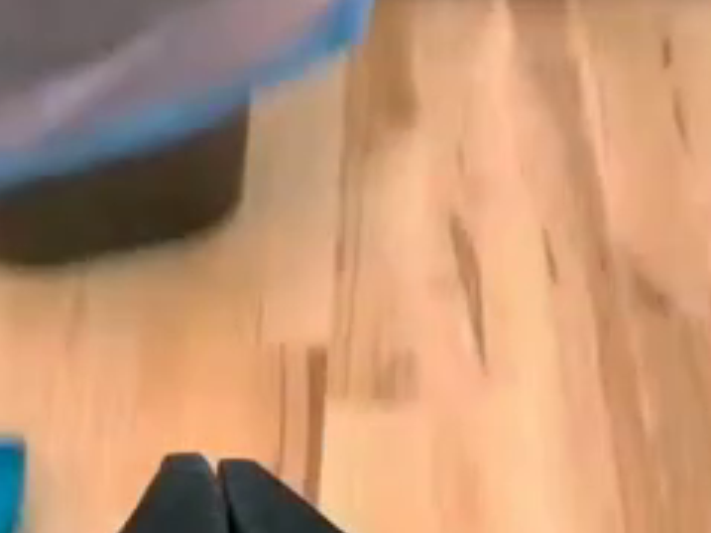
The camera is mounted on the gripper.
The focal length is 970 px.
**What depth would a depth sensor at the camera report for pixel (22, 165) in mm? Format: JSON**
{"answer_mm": 397}

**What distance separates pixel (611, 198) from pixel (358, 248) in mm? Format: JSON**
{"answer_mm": 133}

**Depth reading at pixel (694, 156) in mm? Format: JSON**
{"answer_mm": 564}

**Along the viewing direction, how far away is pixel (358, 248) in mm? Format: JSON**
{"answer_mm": 521}

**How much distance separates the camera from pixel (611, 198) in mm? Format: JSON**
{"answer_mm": 542}

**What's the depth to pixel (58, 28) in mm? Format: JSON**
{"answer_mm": 378}

